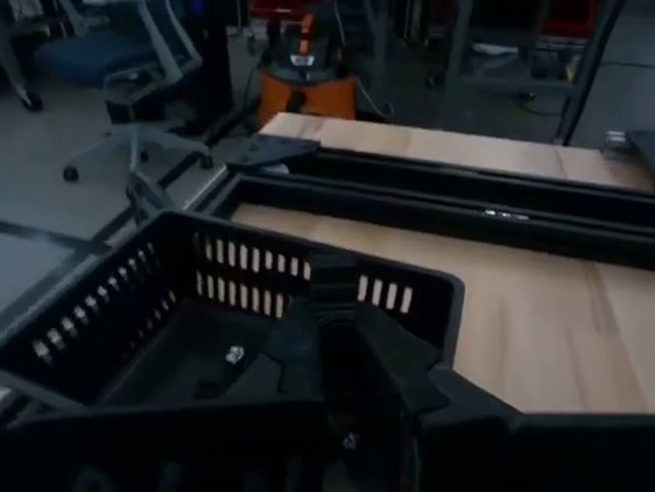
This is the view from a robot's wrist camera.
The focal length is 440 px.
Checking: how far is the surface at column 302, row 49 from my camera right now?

about 195.9 centimeters

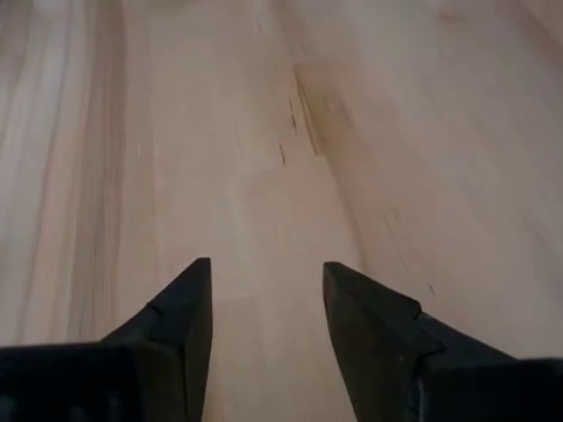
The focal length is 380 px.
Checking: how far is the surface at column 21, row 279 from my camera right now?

about 18.7 centimeters

